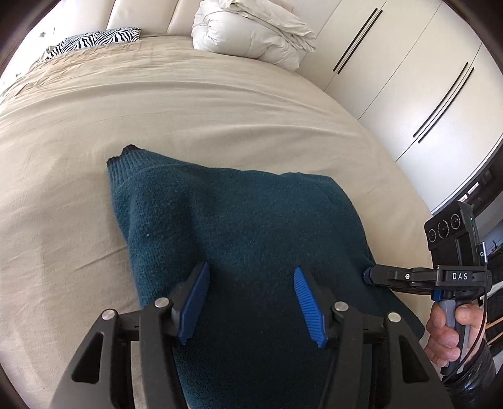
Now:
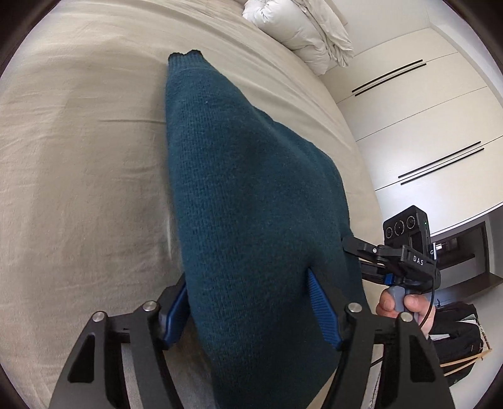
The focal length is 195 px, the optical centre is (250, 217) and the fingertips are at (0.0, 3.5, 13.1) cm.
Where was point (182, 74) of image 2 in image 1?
[121, 193]
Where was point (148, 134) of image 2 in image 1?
[119, 267]
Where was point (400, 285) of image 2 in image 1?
[450, 299]
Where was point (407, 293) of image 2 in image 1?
[458, 304]
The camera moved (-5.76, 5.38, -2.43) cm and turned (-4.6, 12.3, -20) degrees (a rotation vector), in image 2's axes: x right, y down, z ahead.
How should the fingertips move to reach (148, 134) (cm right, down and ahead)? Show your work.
In image 1: (119, 267)
Lens distortion: too large to triangulate
Depth by eye: about 13.0 cm
Right of the camera: about -8.1 cm
Down from the camera: about -6.6 cm
Offset = (right, down, depth) - fingertips = (-8.1, -6.6, 13.0) - (0.0, 3.5, 13.1) = (-8.1, -10.1, -0.1) cm
Between the fingers? no
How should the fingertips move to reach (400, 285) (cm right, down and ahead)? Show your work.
In image 1: (450, 299)
Lens distortion: too large to triangulate
Depth by eye: about 18.0 cm
Right of the camera: about 18.8 cm
Down from the camera: about 8.5 cm
Offset = (right, down, depth) - fingertips = (18.8, 8.5, 18.0) - (0.0, 3.5, 13.1) = (18.8, 5.0, 4.9) cm
Between the fingers? no
